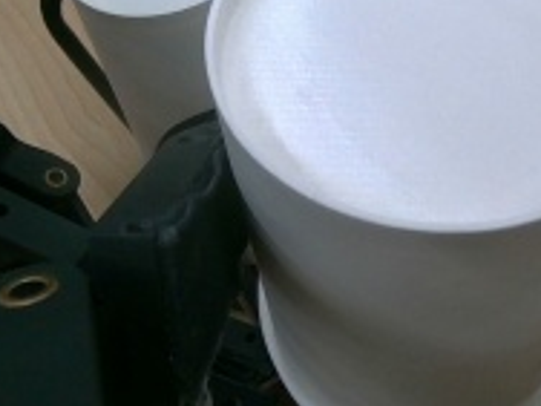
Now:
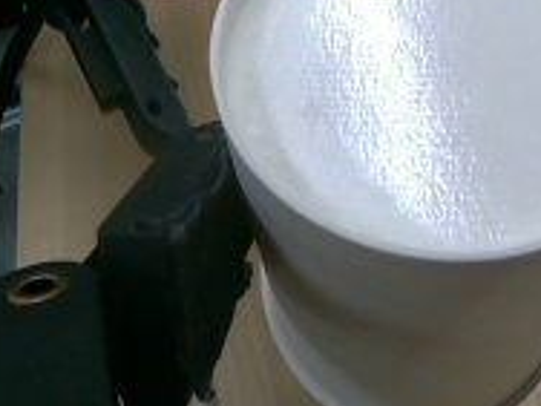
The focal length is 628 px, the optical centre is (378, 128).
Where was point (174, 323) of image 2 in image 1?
on the gripper
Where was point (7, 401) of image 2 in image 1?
on the gripper
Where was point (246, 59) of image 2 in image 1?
moved
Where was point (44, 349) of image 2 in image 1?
on the gripper
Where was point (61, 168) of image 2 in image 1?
out of view
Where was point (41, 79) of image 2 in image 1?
out of view
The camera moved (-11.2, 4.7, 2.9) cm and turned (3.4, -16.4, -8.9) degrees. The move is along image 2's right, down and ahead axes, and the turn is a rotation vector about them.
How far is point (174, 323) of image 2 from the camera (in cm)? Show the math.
In image 1: it moves with the camera, so can't triangulate
Depth ≈ 6.8 cm
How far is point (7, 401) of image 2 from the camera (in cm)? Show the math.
In image 1: it moves with the camera, so can't triangulate
Depth ≈ 5.2 cm
